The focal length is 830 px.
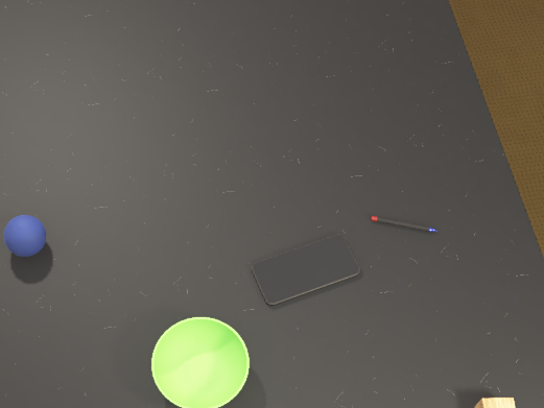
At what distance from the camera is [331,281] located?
51.18 inches

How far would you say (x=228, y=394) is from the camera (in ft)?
3.90

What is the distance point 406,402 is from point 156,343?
37.8 cm

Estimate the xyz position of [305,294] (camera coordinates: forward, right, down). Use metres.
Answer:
(1.295, 0.051, 0.141)

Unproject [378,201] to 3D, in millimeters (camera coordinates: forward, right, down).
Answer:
(1386, 175, -3)

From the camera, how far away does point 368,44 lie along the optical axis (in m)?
1.56

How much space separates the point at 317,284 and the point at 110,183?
39.0cm

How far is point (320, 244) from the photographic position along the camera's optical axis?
4.369ft

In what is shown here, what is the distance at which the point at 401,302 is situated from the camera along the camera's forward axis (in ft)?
4.25

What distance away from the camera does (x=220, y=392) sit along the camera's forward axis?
3.939ft

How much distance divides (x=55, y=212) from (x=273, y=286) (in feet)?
1.25

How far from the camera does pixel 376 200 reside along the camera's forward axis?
138.7 centimetres

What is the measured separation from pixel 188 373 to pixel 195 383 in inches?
0.76

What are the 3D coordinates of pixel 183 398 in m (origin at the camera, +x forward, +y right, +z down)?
(1.190, -0.128, 0.281)

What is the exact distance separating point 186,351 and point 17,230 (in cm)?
32.3

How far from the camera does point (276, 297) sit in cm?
128.1

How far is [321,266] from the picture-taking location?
1312 millimetres
